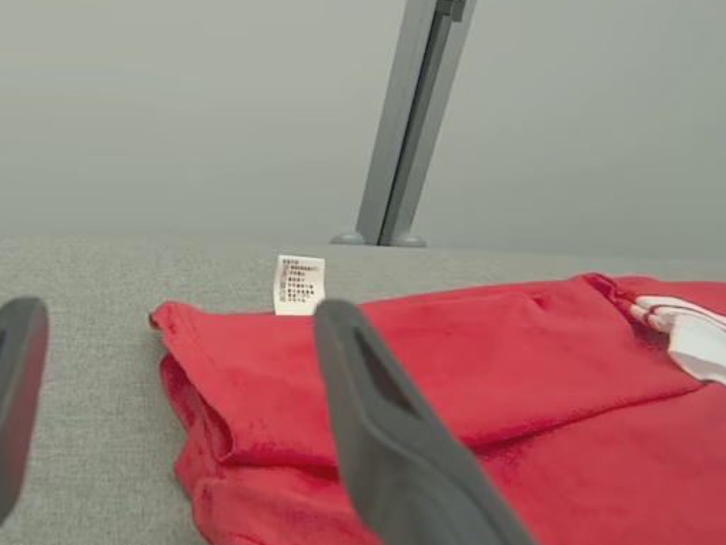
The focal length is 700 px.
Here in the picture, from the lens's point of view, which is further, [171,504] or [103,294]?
[103,294]

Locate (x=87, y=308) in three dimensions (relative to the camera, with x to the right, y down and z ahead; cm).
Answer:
(-13.7, 1.9, 33.0)

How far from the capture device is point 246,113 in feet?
2.241

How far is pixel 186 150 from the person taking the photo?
684 millimetres

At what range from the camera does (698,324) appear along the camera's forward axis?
35.8 centimetres

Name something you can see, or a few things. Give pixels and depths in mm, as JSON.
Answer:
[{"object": "garment", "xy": [502, 407], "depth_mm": 291}]

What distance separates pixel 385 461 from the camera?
8.1cm

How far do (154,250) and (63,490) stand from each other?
20.8cm

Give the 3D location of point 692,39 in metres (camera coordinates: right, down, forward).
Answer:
(0.320, -0.232, 0.774)

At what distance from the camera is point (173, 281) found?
37.4cm

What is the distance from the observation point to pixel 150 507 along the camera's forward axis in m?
0.230

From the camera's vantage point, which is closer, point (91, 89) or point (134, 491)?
point (134, 491)

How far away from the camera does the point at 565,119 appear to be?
782 millimetres

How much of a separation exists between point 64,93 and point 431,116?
368 mm

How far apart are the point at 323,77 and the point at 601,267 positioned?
12.50 inches

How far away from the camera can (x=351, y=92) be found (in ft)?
2.312

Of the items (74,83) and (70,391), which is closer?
(70,391)

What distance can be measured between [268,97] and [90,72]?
174 mm
